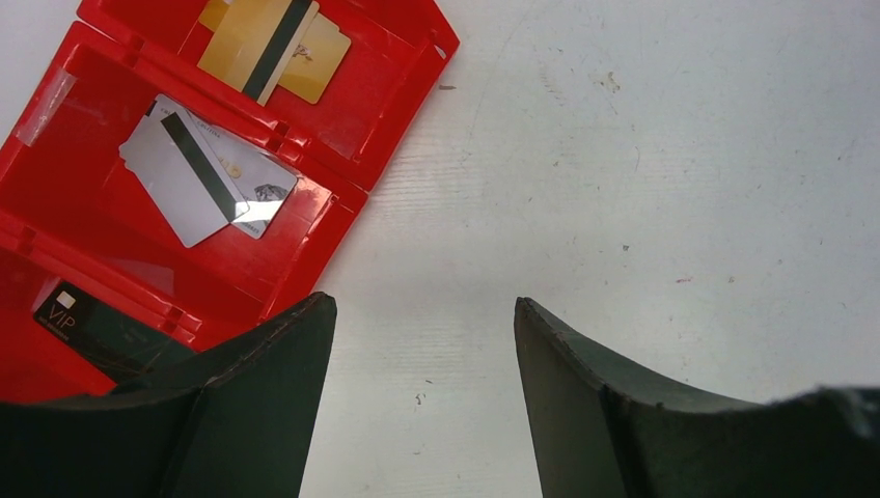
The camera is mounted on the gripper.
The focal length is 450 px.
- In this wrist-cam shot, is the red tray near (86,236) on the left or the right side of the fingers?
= left
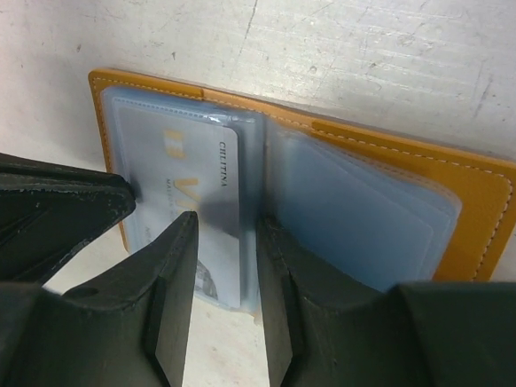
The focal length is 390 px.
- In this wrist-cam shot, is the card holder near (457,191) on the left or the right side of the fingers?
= right
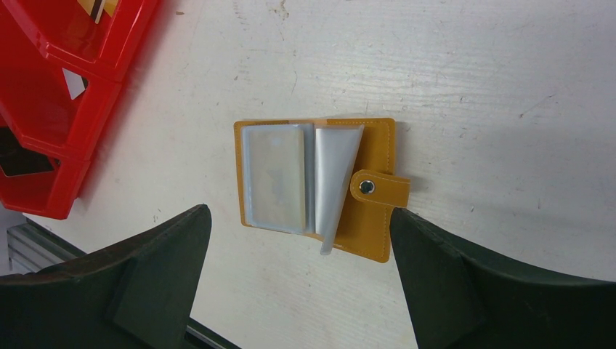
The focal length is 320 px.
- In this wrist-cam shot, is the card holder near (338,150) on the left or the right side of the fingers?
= right
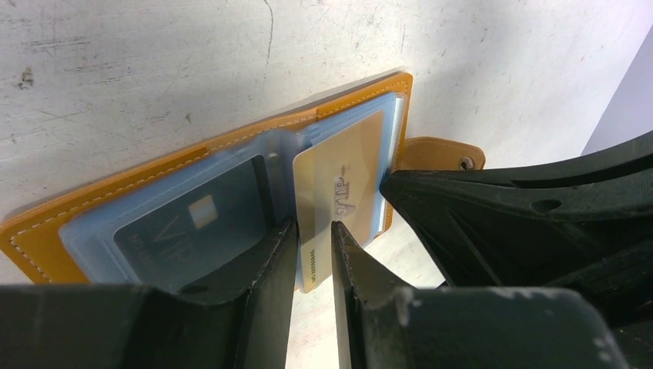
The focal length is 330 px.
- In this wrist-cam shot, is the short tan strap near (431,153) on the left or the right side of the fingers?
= right
